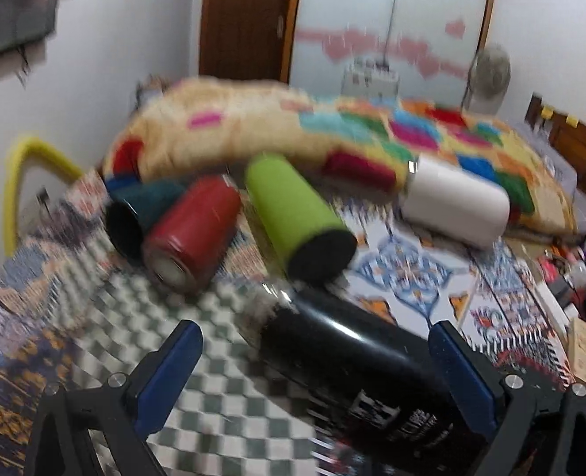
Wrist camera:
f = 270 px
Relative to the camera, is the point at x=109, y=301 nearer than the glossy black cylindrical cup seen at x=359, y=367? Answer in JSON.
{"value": false}
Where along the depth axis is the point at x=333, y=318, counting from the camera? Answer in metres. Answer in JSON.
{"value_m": 0.139}
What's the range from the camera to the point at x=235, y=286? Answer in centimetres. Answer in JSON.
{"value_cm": 23.7}
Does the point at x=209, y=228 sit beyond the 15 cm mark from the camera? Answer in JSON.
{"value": true}
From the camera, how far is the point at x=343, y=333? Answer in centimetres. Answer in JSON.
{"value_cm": 13.3}
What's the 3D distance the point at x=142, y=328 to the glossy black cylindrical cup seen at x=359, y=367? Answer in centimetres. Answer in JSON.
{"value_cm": 17.4}
